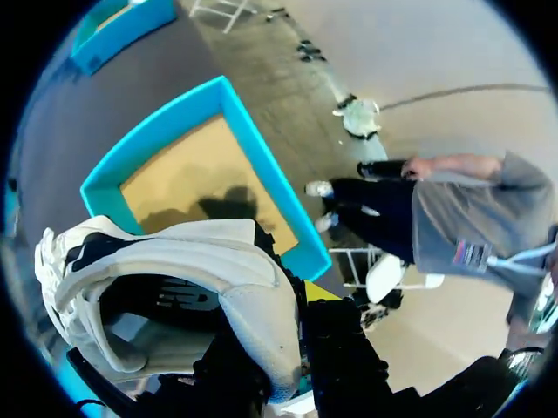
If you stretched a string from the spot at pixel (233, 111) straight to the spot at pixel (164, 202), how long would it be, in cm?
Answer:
approx. 23.3 cm
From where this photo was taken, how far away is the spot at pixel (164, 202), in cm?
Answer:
approx. 31.9 cm
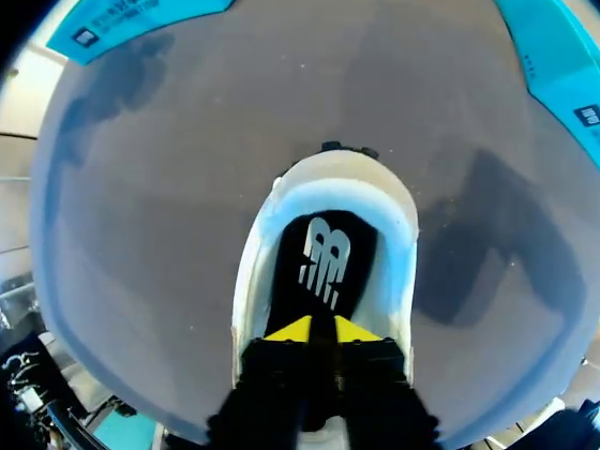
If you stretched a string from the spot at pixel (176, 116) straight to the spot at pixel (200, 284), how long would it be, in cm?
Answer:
approx. 16.5 cm
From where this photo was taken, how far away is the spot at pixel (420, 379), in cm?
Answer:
approx. 18.1 cm
